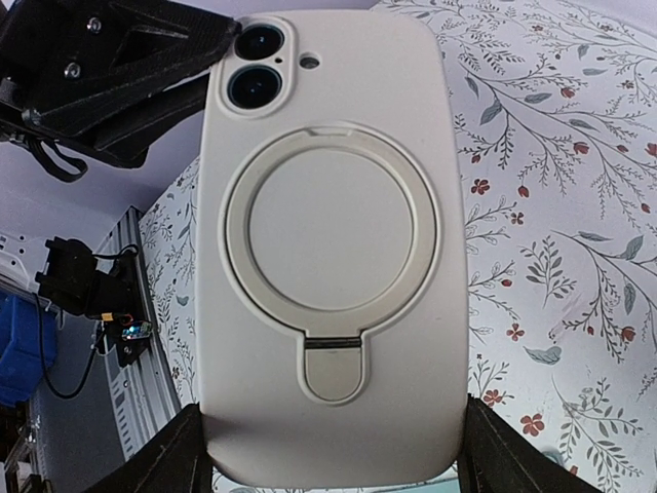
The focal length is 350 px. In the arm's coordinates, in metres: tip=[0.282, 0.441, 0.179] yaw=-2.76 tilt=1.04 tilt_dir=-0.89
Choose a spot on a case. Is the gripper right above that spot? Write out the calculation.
Case: pixel (329, 257)
Where the gripper would land: (334, 423)
Gap right in the picture ≈ 0.014 m
Gap up in the picture ≈ 0.040 m
Picture right, in the arm's axes = (cos(yaw), sin(yaw)) = (cos(-2.76), sin(-2.76)) = (-0.928, -0.372)
Picture up, in the arm's axes = (-sin(yaw), cos(yaw)) = (0.372, -0.928)
Move = gap right · picture right + gap up · picture up = 0.014 · (-0.928, -0.372) + 0.040 · (0.372, -0.928) = (0.002, -0.042) m
Target = tip + move = (0.282, 0.441) + (0.002, -0.042) = (0.284, 0.399) m
Distance to move = √(0.002² + (-0.042)²) = 0.042 m
Lined up (within 0.02 m)? 0.042 ≥ 0.02, so no
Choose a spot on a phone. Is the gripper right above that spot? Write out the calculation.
Phone: pixel (254, 64)
Where the gripper would land: (334, 423)
Gap right in the picture ≈ 0.005 m (measured parallel to the ground, though from here the point appears left of the landing spot)
Gap up in the picture ≈ 0.093 m
Picture right, in the arm's axes = (cos(yaw), sin(yaw)) = (cos(-2.76), sin(-2.76)) = (-0.928, -0.372)
Picture up, in the arm's axes = (-sin(yaw), cos(yaw)) = (0.372, -0.928)
Move = gap right · picture right + gap up · picture up = 0.005 · (-0.928, -0.372) + 0.093 · (0.372, -0.928) = (0.030, -0.088) m
Target = tip + move = (0.282, 0.441) + (0.030, -0.088) = (0.312, 0.353) m
Distance to move = √(0.030² + (-0.088)²) = 0.093 m
Lined up (within 0.02 m)? 0.093 ≥ 0.02, so no
